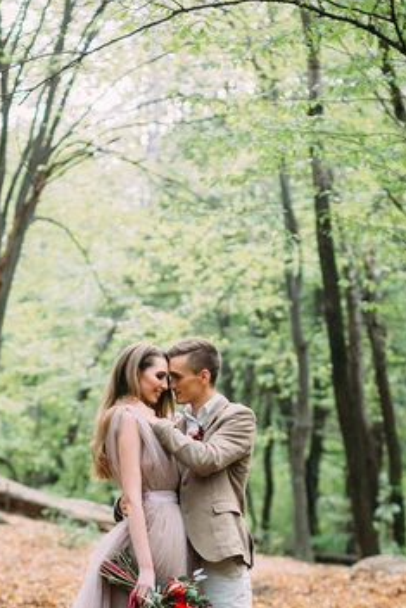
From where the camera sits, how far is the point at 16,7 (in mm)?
13607

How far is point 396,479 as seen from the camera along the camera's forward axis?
19.4 meters

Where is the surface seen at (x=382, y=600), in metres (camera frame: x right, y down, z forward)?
(2.33, 3.83, 11.87)

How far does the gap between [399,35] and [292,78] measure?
8581 mm

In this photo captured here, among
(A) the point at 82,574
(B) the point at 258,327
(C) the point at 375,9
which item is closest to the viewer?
(C) the point at 375,9

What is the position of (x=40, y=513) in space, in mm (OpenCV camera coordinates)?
(-3365, 4345, 18844)

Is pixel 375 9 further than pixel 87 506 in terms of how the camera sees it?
No

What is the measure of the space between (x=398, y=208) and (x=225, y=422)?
26.8 ft

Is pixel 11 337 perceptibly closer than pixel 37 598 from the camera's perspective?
No

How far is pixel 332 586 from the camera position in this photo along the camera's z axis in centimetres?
1295

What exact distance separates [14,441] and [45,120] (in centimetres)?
1281

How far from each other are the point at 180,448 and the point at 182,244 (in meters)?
14.4

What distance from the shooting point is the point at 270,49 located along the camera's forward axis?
945cm

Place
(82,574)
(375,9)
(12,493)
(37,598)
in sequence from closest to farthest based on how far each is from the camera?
1. (375,9)
2. (37,598)
3. (82,574)
4. (12,493)

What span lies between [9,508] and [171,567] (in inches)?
570

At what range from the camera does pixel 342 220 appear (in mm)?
12883

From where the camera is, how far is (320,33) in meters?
7.74

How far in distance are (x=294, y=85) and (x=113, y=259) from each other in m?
9.32

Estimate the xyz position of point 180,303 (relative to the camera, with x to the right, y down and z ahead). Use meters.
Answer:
(-0.58, -0.01, 23.95)

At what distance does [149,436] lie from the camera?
522 centimetres

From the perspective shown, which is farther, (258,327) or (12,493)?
(258,327)

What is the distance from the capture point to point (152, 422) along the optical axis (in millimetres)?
5199

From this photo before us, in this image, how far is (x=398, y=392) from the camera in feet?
90.2
